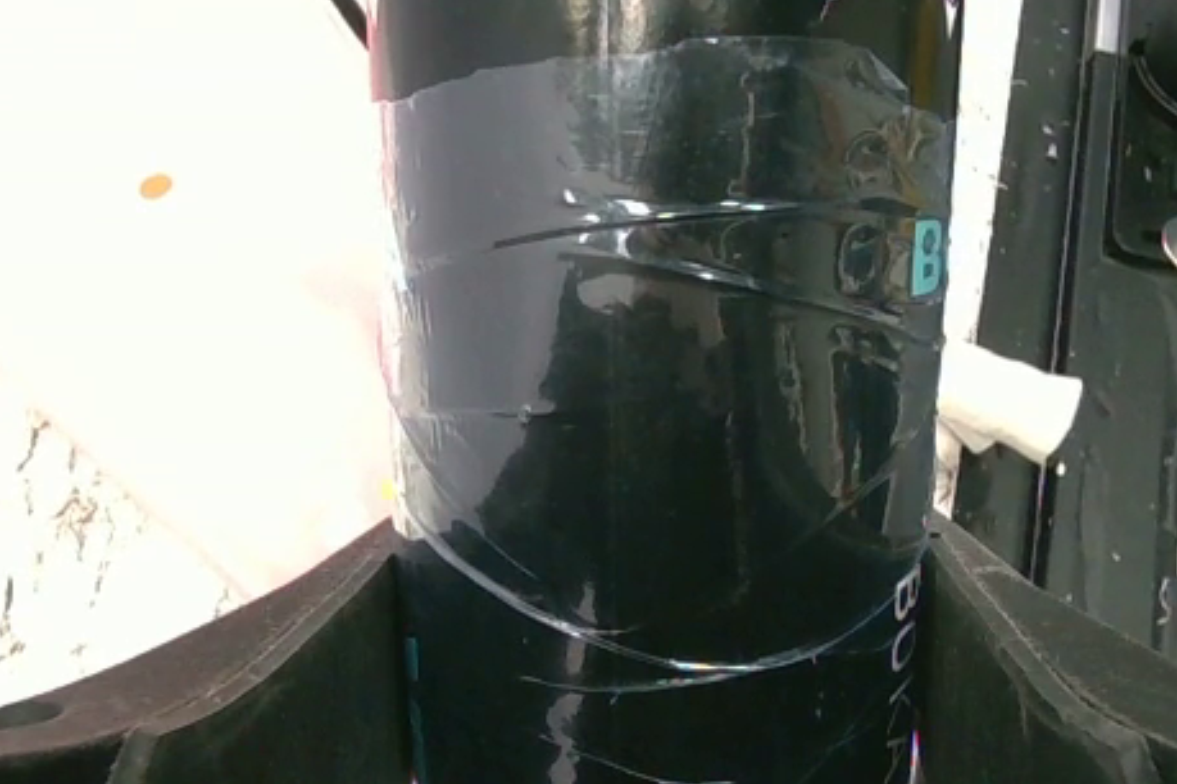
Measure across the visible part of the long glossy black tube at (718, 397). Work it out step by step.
Actual size ≈ 5.7 cm
Endpoints: (393, 397), (934, 397)
Size in pixels = 934 - 393 = 541 px
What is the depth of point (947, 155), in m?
0.100
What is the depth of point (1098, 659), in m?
0.092
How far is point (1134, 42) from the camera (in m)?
0.445
